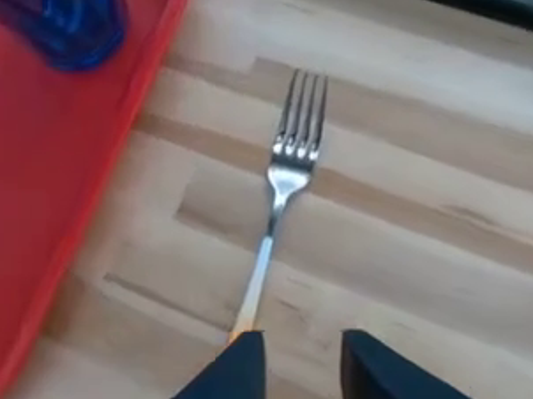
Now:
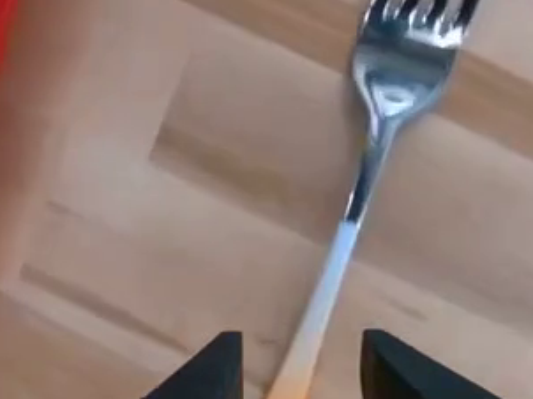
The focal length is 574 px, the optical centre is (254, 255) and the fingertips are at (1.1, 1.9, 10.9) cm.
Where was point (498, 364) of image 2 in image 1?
[352, 310]
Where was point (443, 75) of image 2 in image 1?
[309, 173]
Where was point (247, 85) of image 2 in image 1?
[220, 184]
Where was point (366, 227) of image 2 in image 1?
[277, 244]
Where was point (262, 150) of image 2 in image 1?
[226, 212]
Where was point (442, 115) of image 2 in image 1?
[310, 192]
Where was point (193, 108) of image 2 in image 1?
[195, 194]
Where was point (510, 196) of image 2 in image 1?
[346, 227]
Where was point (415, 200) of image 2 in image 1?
[301, 231]
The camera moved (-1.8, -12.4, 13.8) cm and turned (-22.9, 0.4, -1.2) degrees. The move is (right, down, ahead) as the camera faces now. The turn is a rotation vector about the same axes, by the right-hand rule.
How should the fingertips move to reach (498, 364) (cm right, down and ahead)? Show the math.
Same point in image 1: (352, 310)
Lens distortion: small
Without the rotation = (352, 310) rotated by (22.9, -0.4, 1.2) degrees = (353, 77)
Parallax in y = 77 - 364 = -287 px
Pixels from centre = 77 - 255 = -178 px
Depth = (focal length * move down - pixels from centre * move ahead) / parallax = (574 * (-12.4) - (-178) * 13.8) / (-287) = (-7117.6 - (-2456.4)) / (-287) = -4661.2 / (-287) = 16.2 cm
Right of the camera = (x - centre x) * depth / focal length = (498 - 254) * 16.2 / 574 = 6.9 cm
Down from the camera = (y - centre y) * depth / focal length = (364 - 255) * 16.2 / 574 = 3.1 cm
Offset = (right, down, depth) - fingertips = (6.9, 3.1, 16.2) - (1.1, 1.9, 10.9) = (5.8, 1.2, 5.3) cm
Would closing now pinch that exact spot? no
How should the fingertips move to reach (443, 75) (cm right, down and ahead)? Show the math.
Same point in image 1: (309, 173)
Lens distortion: small
Without the rotation = (309, 173) rotated by (22.9, -0.4, 1.2) degrees = (318, -89)
Parallax in y = -89 - 75 = -164 px
Pixels from centre = -89 - 255 = -344 px
Depth = (focal length * move down - pixels from centre * move ahead) / parallax = (574 * (-12.4) - (-344) * 13.8) / (-164) = (-7117.6 - (-4747.2)) / (-164) = -2370.4 / (-164) = 14.5 cm
Right of the camera = (x - centre x) * depth / focal length = (443 - 254) * 14.5 / 574 = 4.8 cm
Down from the camera = (y - centre y) * depth / focal length = (75 - 255) * 14.5 / 574 = -4.5 cm
Offset = (right, down, depth) - fingertips = (4.8, -4.5, 14.5) - (1.1, 1.9, 10.9) = (3.7, -6.4, 3.6) cm
Would closing now pinch that exact spot? no
